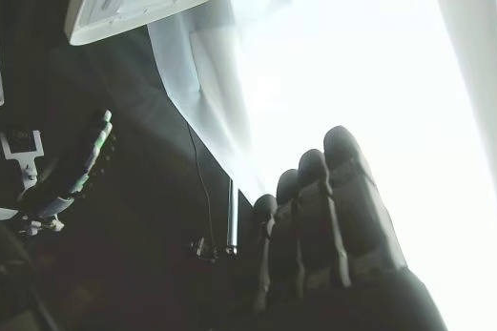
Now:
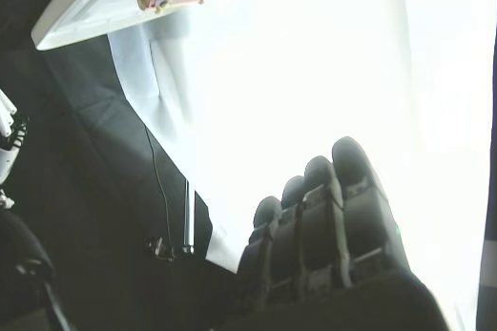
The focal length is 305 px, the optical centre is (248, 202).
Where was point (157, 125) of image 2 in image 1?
[199, 121]
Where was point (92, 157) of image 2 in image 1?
[136, 157]
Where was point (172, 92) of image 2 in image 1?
[213, 85]
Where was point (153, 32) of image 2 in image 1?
[193, 24]
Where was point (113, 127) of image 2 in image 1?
[157, 125]
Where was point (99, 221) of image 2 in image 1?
[144, 221]
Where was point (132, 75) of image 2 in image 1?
[172, 70]
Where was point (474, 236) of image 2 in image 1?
out of view
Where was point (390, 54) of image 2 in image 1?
[469, 15]
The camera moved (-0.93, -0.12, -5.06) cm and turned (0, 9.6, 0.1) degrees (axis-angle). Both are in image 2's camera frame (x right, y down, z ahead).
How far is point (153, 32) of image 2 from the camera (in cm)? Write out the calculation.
Match in image 1: (193, 24)
Lens distortion: small
With the camera's turn undone = (193, 24) rotated by (0, -9.6, -0.1) degrees = (138, 16)
Disparity in y = 16 − 32 = -16 px
Pixels from centre = 16 − 202 = -186 px
Depth = (focal length × move down − pixels from centre × move ahead) ÷ disparity = (305 × (-0.12) − (-186) × (-5.06)) ÷ (-16) = (-36.6 − 941.16) ÷ (-16) = -977.76 ÷ (-16) = 61.1 cm
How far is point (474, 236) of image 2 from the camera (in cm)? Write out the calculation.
Match in image 1: out of view, so can't triangulate
Depth by eye ≈ 41.6 cm
